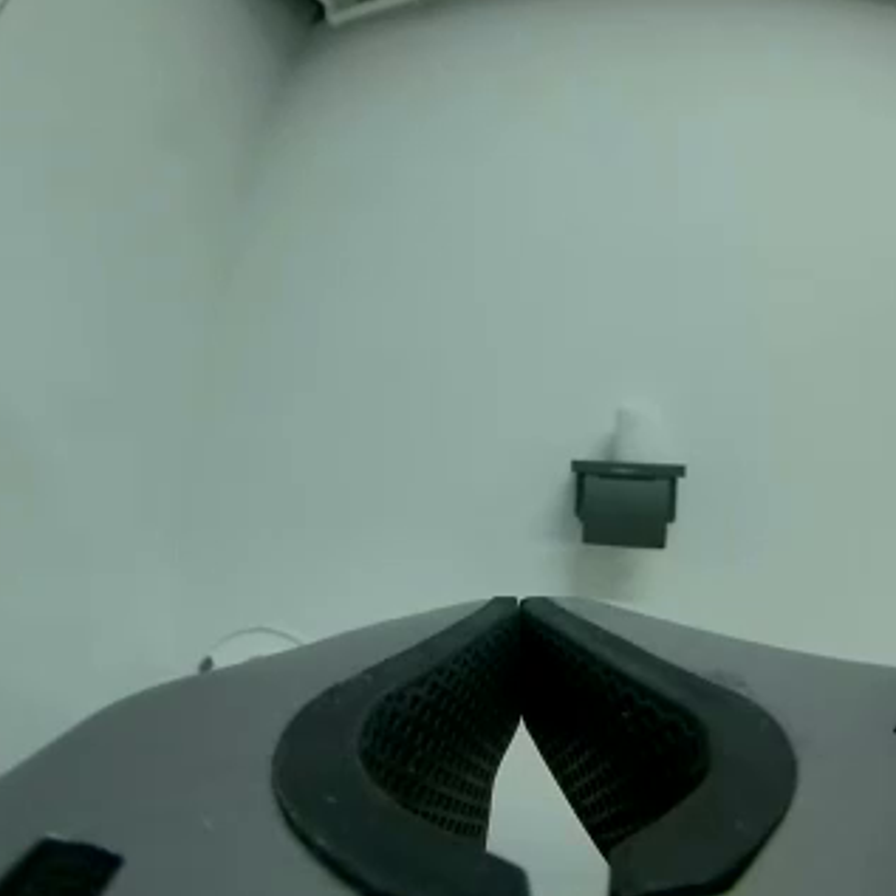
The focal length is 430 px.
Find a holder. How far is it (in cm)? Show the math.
Position in the image: (631, 498)
Opposite edges: (574, 500), (676, 508)
Span in the image = √((676 − 574)² + (508 − 500)²) = 102 px
Real span ≈ 15.4 cm
Depth = focal length × real span ÷ span in the image = 430 × 15.4 ÷ 102 = 64.9 cm
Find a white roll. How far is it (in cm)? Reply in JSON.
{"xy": [637, 431], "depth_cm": 68.0}
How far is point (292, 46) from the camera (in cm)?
115.1
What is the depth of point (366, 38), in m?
1.128
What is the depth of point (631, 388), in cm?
74.7
